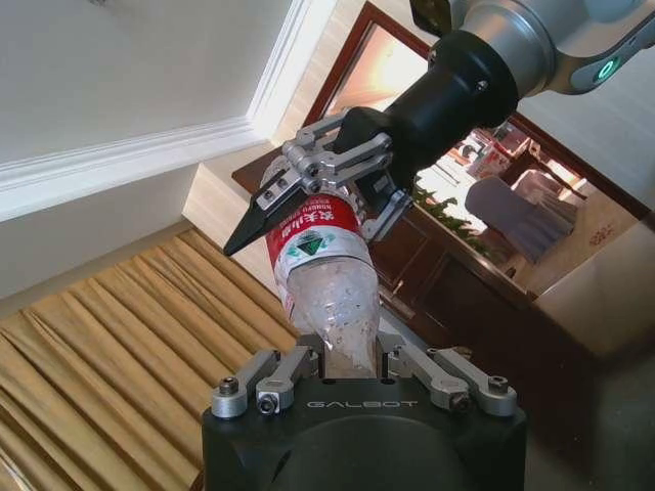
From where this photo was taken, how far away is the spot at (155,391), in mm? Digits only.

2198

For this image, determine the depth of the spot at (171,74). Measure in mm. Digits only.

2040

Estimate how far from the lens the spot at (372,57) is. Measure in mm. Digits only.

2596

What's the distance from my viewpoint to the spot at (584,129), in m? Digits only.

2.010

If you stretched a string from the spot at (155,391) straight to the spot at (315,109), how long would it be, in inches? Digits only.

78.3

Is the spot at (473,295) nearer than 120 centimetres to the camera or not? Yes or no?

No.

